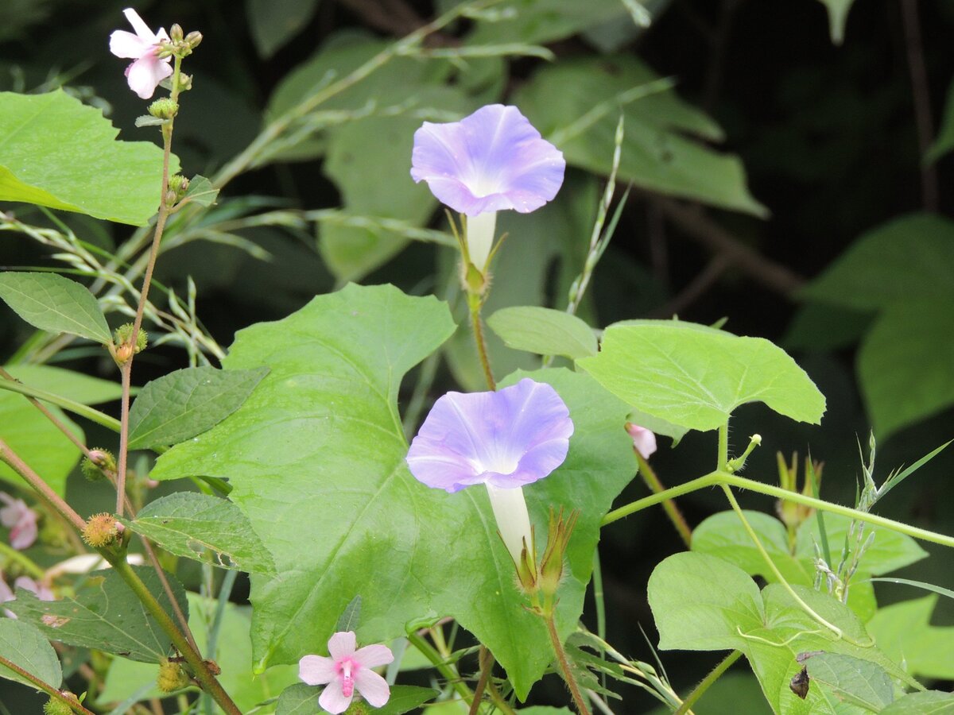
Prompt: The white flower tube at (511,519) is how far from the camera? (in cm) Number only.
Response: 36.2

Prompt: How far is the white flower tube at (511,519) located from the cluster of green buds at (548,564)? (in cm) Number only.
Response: 1.8

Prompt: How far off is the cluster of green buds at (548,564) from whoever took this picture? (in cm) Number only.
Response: 34.9

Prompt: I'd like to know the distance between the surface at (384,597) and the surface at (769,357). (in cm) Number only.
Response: 11.0

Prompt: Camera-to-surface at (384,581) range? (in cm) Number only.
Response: 35.9

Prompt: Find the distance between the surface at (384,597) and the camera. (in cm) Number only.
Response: 35.8

